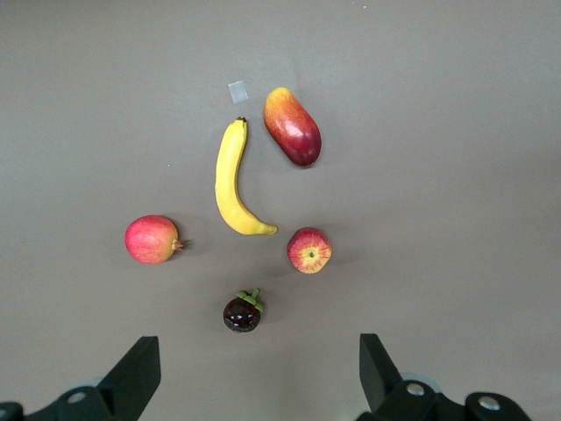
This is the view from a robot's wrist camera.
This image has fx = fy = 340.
> Is the banana farther from the gripper's fingertips than 900 millimeters, taking the shortest straight path? (yes/no)
No
> Quick check: is the apple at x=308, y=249 within 260 millimeters of the fingertips on the gripper, as the crow flies? (yes/no)
No
> Does the pomegranate have to move left or right to be centred horizontally in the picture?
Right
